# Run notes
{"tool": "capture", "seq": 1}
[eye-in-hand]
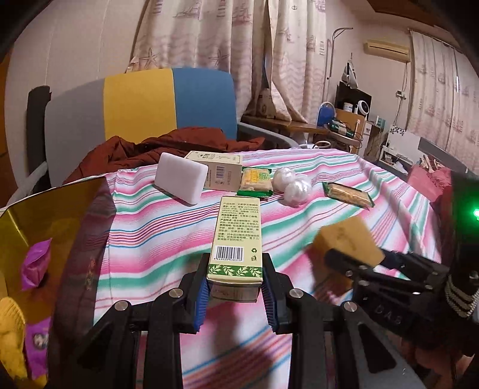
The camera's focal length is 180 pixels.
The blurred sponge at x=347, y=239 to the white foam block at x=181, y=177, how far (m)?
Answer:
Approximately 0.227 metres
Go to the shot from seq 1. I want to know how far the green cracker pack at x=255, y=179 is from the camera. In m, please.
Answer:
Approximately 0.305 metres
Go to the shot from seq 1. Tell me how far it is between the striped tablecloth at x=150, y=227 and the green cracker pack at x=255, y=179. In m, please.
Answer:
Approximately 0.183 metres
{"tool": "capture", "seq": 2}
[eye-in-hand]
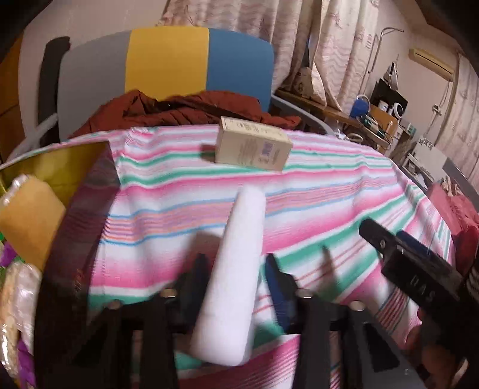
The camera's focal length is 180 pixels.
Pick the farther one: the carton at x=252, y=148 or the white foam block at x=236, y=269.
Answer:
The carton
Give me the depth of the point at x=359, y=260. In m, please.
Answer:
Approximately 0.157 metres
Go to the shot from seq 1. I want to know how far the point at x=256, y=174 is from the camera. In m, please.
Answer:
Approximately 0.327 metres
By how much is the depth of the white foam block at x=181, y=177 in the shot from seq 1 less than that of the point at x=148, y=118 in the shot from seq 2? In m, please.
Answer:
0.108 metres
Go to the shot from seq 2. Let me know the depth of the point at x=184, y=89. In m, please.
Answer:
Approximately 0.680 metres
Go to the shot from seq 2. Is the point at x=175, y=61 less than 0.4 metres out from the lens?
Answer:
No
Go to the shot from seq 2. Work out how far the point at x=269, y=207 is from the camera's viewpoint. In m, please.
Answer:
Approximately 0.191 metres
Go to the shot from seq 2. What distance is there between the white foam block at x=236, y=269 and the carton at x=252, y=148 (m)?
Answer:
Approximately 0.175 metres
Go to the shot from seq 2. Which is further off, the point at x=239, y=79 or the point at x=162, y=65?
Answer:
The point at x=239, y=79
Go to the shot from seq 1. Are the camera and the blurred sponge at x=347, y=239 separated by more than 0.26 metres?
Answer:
No
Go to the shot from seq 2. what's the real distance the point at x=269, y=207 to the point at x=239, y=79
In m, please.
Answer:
Approximately 0.844 metres
